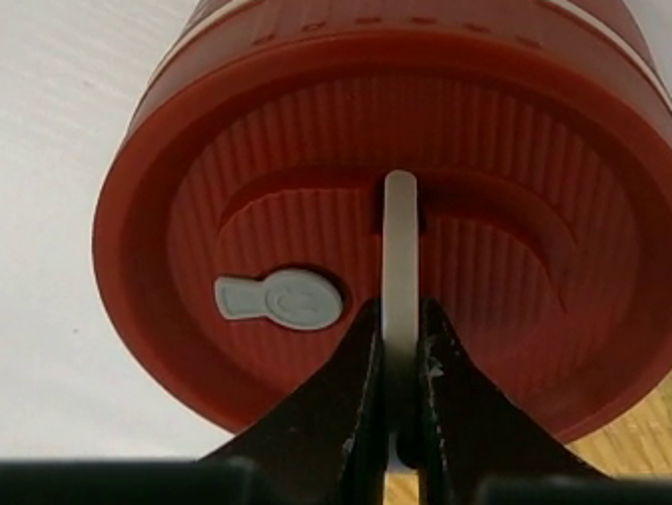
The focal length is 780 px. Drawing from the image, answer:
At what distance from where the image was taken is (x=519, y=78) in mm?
115

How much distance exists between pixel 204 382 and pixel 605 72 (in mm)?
104

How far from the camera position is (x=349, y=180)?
13.4 cm

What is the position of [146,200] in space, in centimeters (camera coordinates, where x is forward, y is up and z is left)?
(14.4, 0.9, 3.4)

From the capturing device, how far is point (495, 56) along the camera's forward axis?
0.368 feet

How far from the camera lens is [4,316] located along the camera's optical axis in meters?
0.276

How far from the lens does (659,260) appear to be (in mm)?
135

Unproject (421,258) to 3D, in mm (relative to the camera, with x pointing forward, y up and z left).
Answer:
(142, -1, -16)

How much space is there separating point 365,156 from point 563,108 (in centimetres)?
3.4

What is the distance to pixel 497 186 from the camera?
13.2 centimetres

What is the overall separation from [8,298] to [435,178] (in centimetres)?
18.5

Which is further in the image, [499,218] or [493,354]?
[493,354]

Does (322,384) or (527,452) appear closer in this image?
(527,452)

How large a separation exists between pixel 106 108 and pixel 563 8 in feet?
0.412

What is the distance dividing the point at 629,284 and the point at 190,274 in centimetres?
8.5

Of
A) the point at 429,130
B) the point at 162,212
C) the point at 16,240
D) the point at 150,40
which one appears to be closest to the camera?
the point at 429,130

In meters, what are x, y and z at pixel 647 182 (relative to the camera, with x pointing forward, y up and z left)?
(0.124, 0.011, -0.051)

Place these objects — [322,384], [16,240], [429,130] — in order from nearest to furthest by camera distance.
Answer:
[322,384] → [429,130] → [16,240]

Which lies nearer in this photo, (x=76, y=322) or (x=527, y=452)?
(x=527, y=452)

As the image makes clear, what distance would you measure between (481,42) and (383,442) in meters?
0.059

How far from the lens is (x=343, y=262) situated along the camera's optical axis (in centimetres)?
14.5

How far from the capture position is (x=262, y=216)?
14.1cm

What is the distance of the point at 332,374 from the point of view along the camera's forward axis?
108 mm
